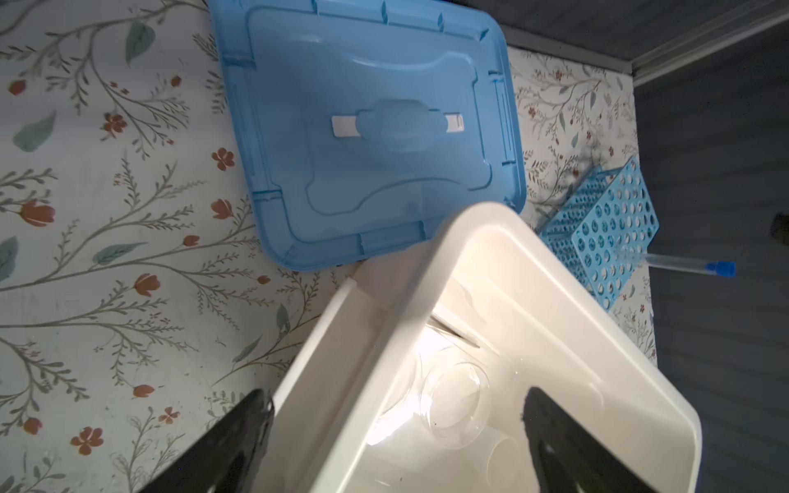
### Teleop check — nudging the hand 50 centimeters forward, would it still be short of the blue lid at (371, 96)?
no

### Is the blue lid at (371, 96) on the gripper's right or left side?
left

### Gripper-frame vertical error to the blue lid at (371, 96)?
8.9 centimeters up

